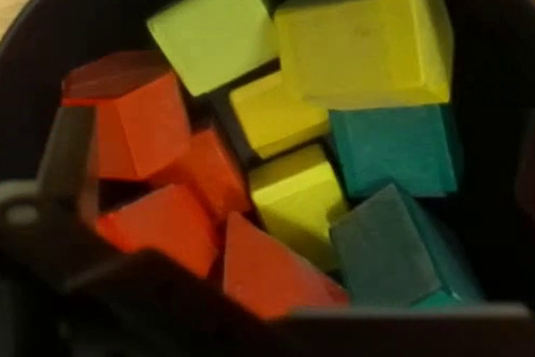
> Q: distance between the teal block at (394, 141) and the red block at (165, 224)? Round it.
roughly 7 centimeters
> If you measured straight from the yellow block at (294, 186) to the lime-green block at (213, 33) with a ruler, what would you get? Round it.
roughly 6 centimeters
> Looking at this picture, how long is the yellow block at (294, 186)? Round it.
roughly 4 centimeters
